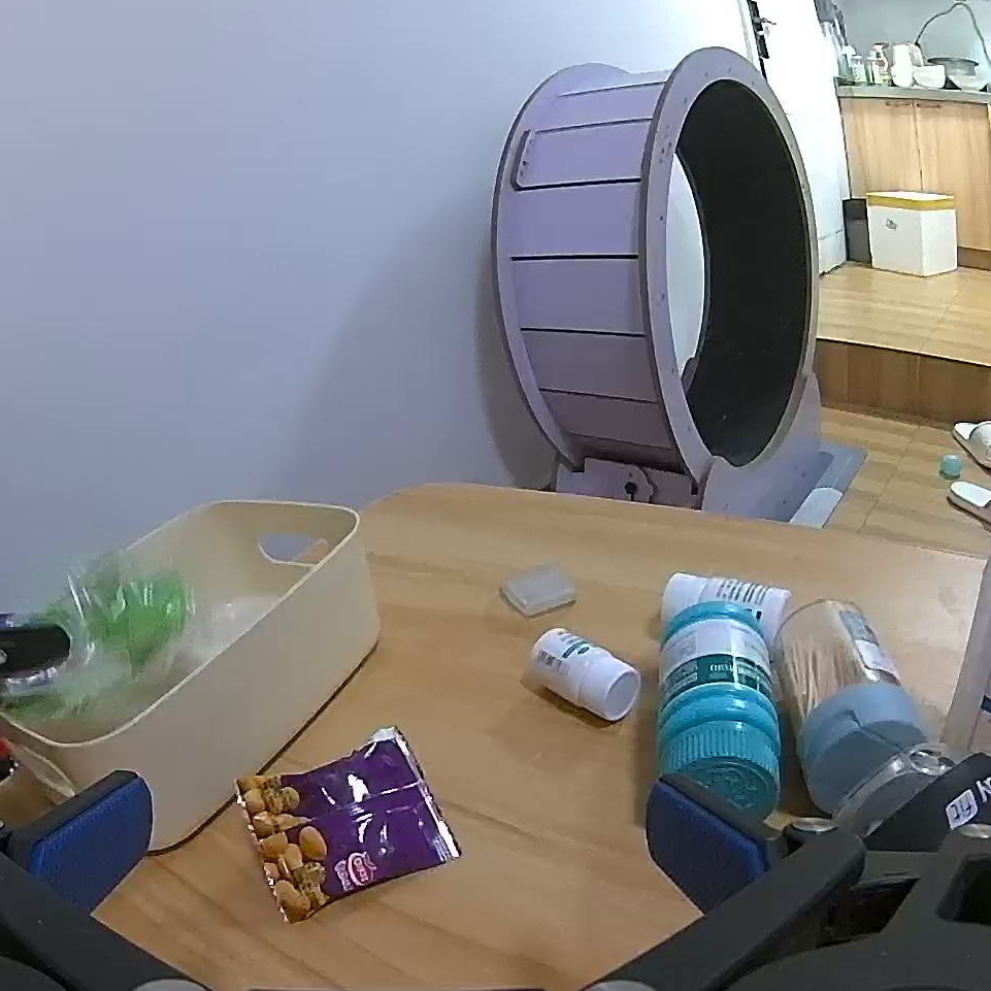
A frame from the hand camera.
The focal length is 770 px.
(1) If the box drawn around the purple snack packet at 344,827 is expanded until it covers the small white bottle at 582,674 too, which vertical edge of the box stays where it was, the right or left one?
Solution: left
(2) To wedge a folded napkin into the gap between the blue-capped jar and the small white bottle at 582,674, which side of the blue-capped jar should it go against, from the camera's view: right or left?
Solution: left
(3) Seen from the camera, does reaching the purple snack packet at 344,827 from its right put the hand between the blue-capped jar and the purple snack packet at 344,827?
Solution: yes
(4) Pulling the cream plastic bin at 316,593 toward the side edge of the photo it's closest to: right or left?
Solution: left
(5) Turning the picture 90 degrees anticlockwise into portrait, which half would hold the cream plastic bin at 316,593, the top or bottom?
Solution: bottom
